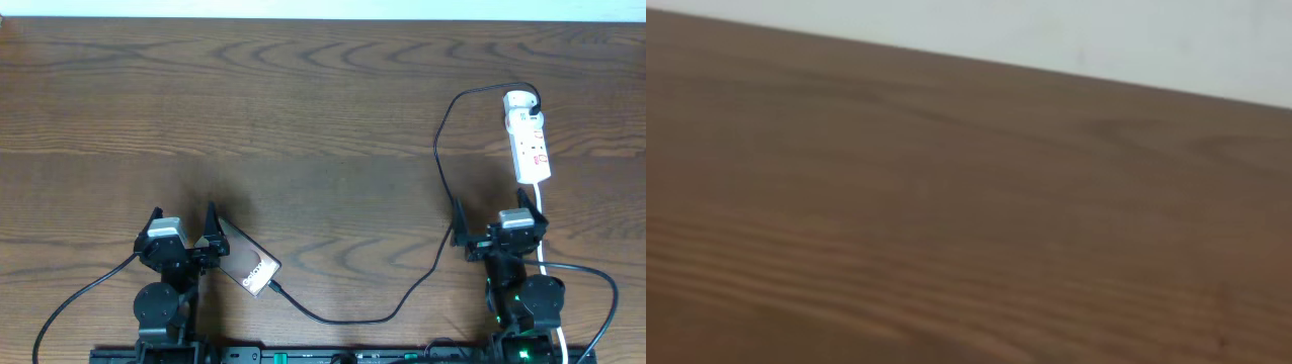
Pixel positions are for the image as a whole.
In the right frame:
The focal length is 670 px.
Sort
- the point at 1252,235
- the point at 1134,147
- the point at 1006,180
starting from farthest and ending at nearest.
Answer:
the point at 1134,147 → the point at 1006,180 → the point at 1252,235

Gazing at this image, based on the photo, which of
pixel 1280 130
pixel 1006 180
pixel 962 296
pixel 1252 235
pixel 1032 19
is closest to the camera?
pixel 962 296

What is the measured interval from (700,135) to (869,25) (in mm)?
219

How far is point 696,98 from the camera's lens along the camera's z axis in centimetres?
54.7

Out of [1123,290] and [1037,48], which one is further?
[1037,48]

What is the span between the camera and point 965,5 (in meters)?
0.63

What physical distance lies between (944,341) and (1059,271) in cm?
8.2

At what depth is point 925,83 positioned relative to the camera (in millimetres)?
588

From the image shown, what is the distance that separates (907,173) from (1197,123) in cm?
25.0

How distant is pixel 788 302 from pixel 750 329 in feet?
0.07

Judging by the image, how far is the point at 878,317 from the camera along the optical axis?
1.141ft

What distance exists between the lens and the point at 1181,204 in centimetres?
43.8

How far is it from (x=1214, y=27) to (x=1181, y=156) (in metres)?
0.15

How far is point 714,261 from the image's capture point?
1.260ft

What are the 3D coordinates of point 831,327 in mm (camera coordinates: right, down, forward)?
(-65, 70, 341)

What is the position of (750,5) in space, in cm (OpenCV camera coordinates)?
(-20.3, -16.8, 69.0)

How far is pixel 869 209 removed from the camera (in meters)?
0.43

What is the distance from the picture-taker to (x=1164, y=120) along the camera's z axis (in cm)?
54.3

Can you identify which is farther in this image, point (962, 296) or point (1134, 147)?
point (1134, 147)

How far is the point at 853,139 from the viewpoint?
50.2cm

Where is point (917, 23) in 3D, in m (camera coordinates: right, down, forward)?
(-0.045, -0.148, 0.649)

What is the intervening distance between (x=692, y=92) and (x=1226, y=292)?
42.3 cm

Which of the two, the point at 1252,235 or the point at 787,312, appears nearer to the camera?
the point at 787,312
